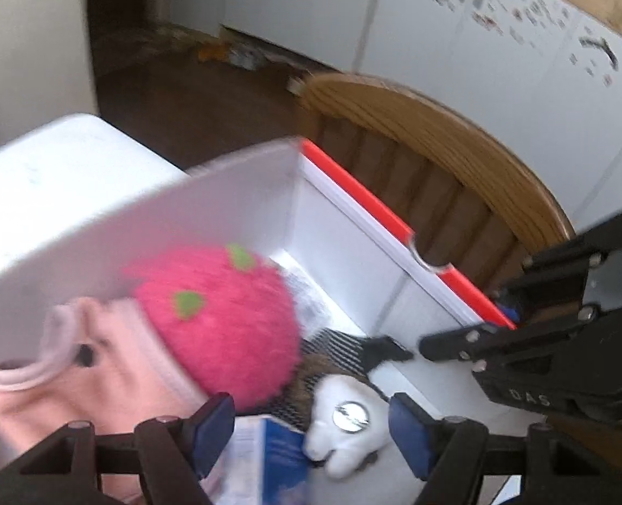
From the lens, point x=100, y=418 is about 0.157 meters away.
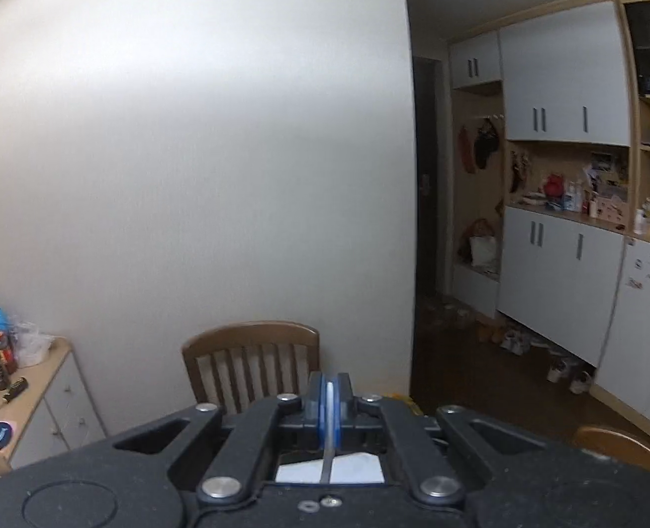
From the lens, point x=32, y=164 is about 0.850 meters away.
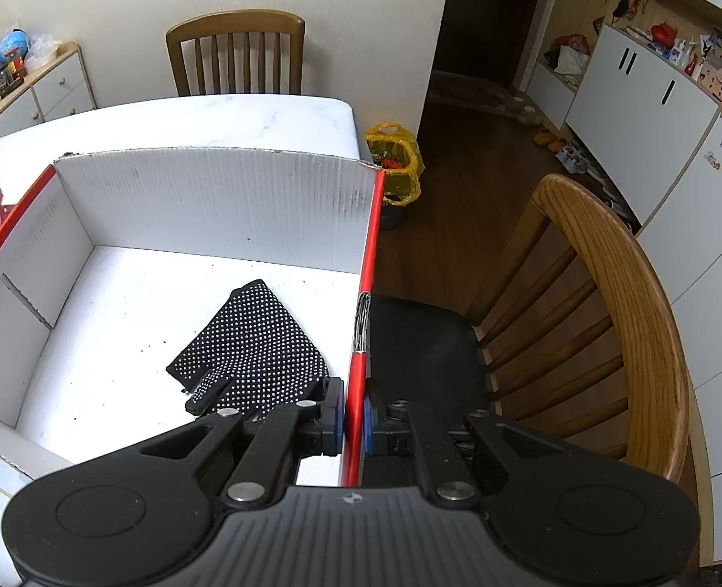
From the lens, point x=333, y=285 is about 0.270 meters away.
